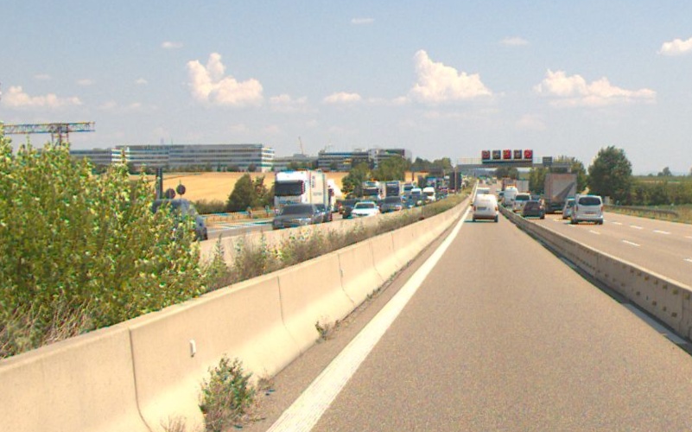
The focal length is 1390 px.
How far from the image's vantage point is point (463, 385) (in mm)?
11885

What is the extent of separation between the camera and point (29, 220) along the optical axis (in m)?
9.34

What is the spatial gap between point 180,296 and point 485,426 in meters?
2.41

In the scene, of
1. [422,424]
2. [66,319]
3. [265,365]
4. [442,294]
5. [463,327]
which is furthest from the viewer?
[442,294]

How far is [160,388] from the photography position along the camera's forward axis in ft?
28.8

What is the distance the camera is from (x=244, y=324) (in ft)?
39.0

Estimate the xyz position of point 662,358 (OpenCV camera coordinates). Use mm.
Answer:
(3193, 1379, 13902)

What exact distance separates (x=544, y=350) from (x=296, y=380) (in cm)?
344

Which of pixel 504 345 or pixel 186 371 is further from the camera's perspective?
pixel 504 345

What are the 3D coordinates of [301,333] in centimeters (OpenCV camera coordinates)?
(-46, 117, 1469)

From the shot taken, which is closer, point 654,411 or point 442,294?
point 654,411

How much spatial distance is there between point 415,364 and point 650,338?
3818mm

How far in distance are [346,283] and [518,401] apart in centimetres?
967

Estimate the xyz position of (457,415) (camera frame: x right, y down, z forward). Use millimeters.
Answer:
(820, 1396, 10247)

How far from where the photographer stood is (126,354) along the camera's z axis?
8.08 meters

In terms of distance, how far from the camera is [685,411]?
33.7 feet

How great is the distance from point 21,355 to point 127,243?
3402mm

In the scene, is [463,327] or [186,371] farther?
[463,327]

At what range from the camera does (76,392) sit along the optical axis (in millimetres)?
7058

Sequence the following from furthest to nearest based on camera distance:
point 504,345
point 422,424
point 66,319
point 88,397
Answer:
point 504,345, point 422,424, point 66,319, point 88,397

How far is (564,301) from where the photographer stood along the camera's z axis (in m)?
22.1

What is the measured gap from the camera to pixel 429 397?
37.3ft

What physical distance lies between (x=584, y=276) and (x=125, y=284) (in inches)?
814
